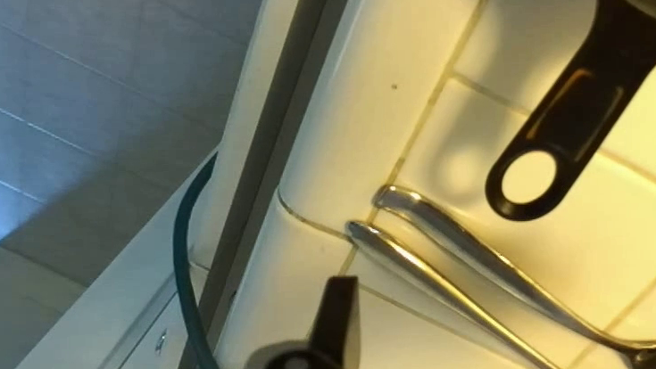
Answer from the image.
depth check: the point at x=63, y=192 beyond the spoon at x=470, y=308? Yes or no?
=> yes
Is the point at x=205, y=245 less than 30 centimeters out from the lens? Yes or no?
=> no
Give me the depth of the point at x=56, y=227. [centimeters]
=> 180.3 centimeters
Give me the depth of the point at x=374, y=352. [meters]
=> 0.311 meters
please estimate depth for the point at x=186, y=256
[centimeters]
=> 39.9 centimeters
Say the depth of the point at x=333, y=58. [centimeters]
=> 23.8 centimeters
